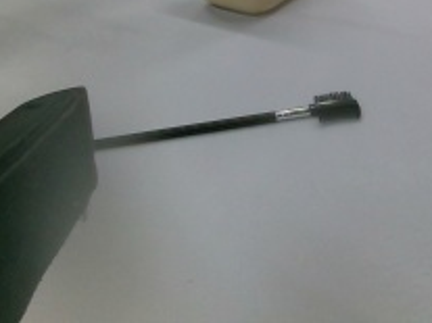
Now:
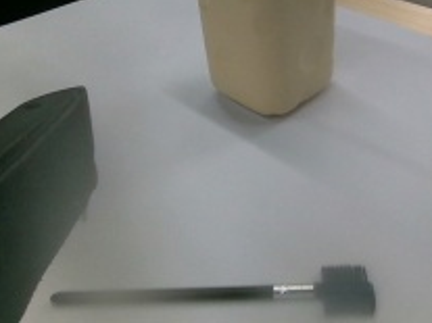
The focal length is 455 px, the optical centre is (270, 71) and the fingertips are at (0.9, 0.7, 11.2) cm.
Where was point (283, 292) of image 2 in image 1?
[284, 114]
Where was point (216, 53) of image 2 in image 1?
out of view
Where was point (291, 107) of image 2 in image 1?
[274, 3]
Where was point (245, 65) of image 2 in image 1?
out of view
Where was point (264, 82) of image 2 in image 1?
out of view
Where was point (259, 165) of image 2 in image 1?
[252, 46]
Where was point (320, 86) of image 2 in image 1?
out of view
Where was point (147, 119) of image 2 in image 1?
[147, 31]
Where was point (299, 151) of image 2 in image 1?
[286, 33]
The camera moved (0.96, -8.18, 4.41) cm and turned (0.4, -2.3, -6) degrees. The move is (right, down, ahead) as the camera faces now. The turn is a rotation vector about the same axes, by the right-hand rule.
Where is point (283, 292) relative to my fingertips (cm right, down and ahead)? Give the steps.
Same point in image 1: (284, 114)
Lens distortion: small
With the camera's turn undone = (284, 114) rotated by (-0.4, 2.3, 6) degrees = (298, 119)
Disparity in y = 119 - 292 = -173 px
Pixels from centre = 119 - 71 = 48 px
Depth = (focal length * move down - pixels from centre * move ahead) / disparity = (455 * (-8.18) - 48 * 4.41) / (-173) = (-3721.9 - 211.68) / (-173) = -3933.58 / (-173) = 22.7 cm
Right of the camera = (x - centre x) * depth / focal length = (283 - 270) * 22.7 / 455 = 0.6 cm
Down from the camera = (y - centre y) * depth / focal length = (292 - 71) * 22.7 / 455 = 11.0 cm
Offset = (right, down, depth) - fingertips = (0.6, 11.0, 22.7) - (0.9, 0.7, 11.2) = (-0.3, 10.3, 11.5) cm
Would closing now pinch that exact spot? no
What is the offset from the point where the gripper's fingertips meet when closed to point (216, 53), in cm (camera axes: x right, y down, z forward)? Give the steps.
Same point in image 1: out of view, so can't triangulate
Estimated depth ~ 34.8 cm
Right of the camera = (x - centre x) * depth / focal length = (216 - 270) * 34.8 / 455 = -4.1 cm
Down from the camera = (y - centre y) * depth / focal length = (53 - 71) * 34.8 / 455 = -1.4 cm
Offset = (right, down, depth) - fingertips = (-4.1, -1.4, 34.8) - (0.9, 0.7, 11.2) = (-5.0, -2.1, 23.6) cm
Would closing now pinch that exact spot? no
